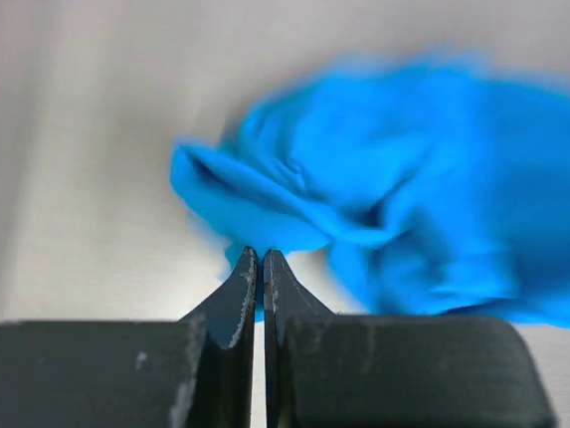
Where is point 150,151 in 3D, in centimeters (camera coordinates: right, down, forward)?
(-8.9, -4.1, 25.6)

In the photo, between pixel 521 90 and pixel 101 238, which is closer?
pixel 101 238

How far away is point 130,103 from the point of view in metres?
0.25

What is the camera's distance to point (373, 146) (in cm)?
27.6

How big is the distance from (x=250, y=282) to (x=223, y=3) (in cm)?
22.0

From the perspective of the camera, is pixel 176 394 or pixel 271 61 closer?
pixel 176 394

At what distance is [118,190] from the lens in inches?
9.98

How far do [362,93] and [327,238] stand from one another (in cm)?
10.3

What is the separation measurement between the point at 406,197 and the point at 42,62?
257 millimetres

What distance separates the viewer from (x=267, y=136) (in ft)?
0.84

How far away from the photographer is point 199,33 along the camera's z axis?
25.4 cm

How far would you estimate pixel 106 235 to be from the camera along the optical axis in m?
0.26

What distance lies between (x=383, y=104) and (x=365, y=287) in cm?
13.4

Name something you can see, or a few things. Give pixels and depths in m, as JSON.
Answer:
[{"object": "blue cloth", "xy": [402, 196], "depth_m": 0.286}]

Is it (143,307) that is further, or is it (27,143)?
(143,307)

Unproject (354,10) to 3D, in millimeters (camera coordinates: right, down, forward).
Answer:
(51, -148, 282)

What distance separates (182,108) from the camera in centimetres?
25.8

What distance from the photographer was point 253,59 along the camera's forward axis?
26.6 cm
